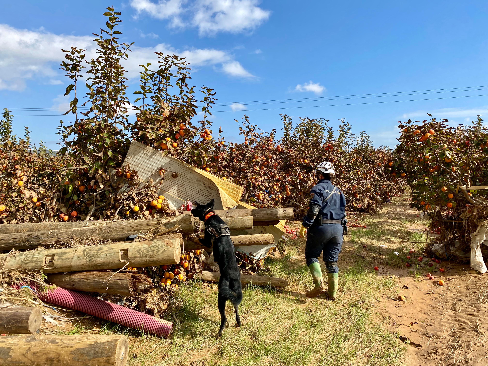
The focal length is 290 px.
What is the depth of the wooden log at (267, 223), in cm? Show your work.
Endpoints: (252, 223), (278, 223)
True span ≈ 36.8 cm
Span in the image = 278 - 252 = 26 px
Depth = focal length * true span / span in the image = 290 * 36.8 / 26 = 410.5 cm
